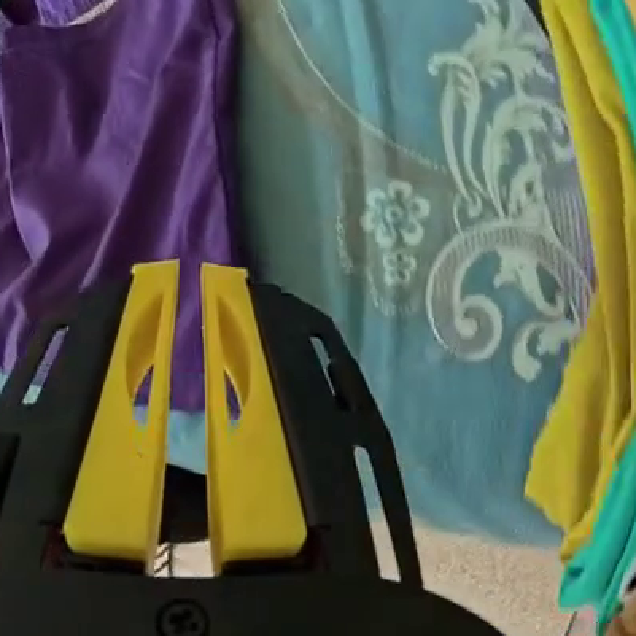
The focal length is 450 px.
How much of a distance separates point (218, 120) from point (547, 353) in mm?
247

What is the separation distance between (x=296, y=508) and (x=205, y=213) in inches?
9.32

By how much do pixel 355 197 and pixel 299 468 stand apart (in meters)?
0.21

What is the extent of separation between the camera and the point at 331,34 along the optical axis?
0.27 metres

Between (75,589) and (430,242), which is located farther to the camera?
(430,242)

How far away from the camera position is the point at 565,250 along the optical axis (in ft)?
0.71

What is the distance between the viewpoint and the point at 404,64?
25.0 centimetres

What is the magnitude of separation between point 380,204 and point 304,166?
57mm

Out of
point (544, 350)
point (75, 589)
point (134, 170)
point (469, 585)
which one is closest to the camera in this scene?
point (75, 589)

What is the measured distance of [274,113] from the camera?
28.4 centimetres

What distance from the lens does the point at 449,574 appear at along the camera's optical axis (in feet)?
2.49

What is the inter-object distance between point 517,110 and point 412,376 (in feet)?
0.51

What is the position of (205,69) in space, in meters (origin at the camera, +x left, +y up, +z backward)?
(0.075, 0.185, -0.291)

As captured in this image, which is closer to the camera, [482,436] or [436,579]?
[482,436]

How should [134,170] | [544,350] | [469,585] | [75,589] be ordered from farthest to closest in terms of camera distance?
[469,585] → [134,170] → [544,350] → [75,589]

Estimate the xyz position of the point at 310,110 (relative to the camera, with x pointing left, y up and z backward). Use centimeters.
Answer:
(0.0, 13.4, -27.3)

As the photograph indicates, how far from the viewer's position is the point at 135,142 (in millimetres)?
313

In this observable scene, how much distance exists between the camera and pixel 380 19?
0.26m

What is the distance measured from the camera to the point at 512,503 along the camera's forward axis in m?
0.21

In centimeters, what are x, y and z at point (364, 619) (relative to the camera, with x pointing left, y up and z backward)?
(-0.8, -3.9, -5.2)

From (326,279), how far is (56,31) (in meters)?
0.40

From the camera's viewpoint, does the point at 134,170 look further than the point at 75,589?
Yes

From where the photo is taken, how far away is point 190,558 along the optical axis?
3.273 feet
